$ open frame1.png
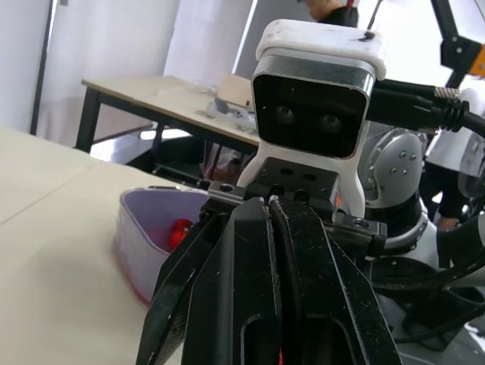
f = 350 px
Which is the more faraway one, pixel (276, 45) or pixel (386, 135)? Pixel (386, 135).
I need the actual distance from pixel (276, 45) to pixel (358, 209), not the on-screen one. 8.4 cm.
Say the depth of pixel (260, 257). 6.6 cm.
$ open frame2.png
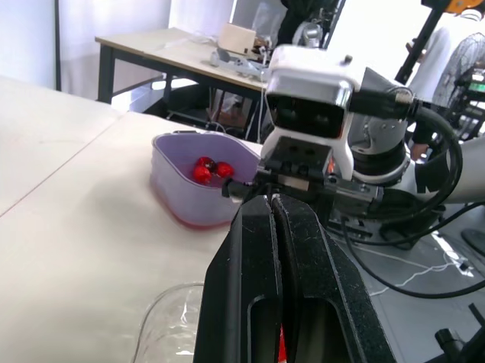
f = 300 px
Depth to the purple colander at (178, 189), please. 36.8 cm.
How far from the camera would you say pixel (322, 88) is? 13.8 cm.
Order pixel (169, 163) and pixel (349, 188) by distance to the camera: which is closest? Pixel (349, 188).
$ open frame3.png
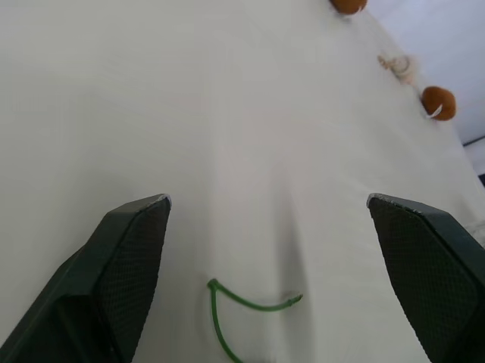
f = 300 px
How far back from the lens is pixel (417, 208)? 7.8 cm.
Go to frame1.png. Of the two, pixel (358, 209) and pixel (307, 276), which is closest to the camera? Pixel (307, 276).
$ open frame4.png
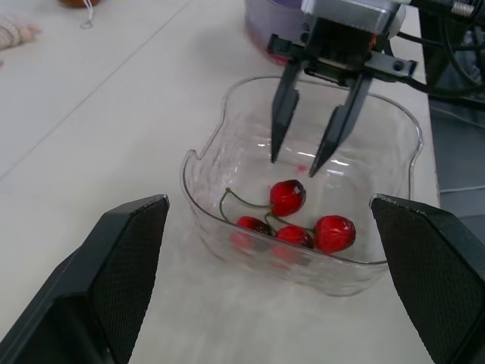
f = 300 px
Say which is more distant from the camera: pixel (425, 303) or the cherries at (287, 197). The cherries at (287, 197).
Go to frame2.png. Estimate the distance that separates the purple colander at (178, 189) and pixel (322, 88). 26.3 cm.
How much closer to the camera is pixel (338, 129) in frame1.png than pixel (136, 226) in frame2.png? 23.7 cm.
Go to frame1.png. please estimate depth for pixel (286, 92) 12.5 cm.
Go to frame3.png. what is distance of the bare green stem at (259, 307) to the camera 12.0 cm.
